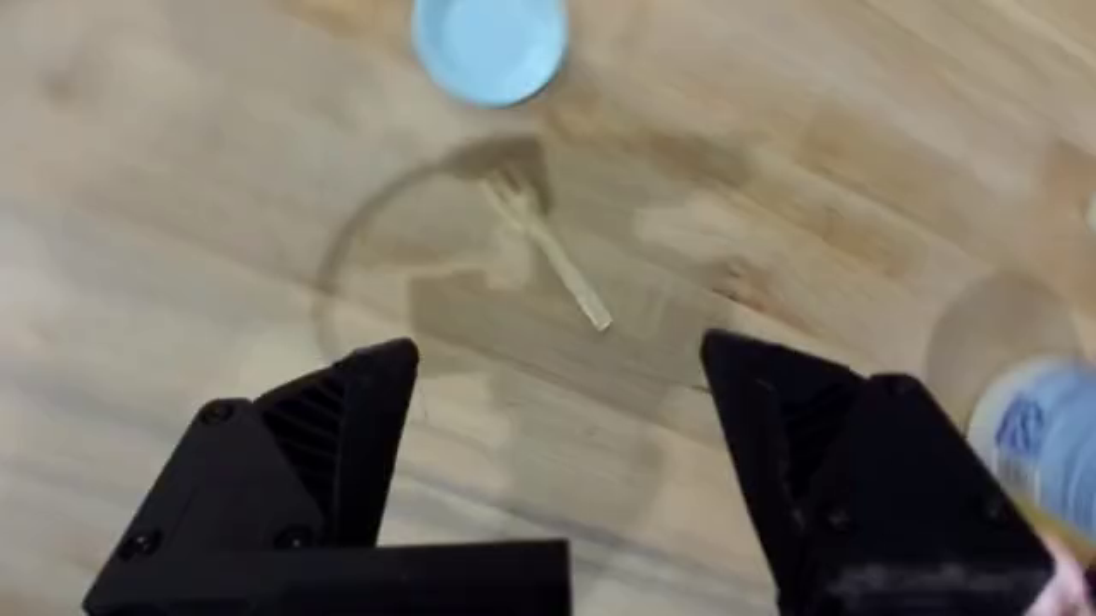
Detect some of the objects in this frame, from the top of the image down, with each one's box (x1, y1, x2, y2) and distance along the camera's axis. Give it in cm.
- light blue bowl: [413, 0, 569, 108], 33.5 cm
- wooden fork: [483, 168, 613, 332], 35.6 cm

